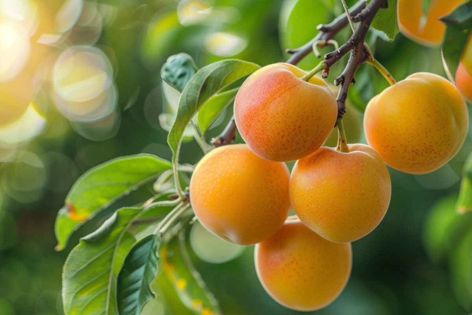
- nearer item, the apricot located at [284, 112] vs point [96, 186]: apricot located at [284, 112]
- depth reading for point [371, 217] (cm): 27.6
- camera depth of the orange apricot located at [417, 123] (cm): 28.6
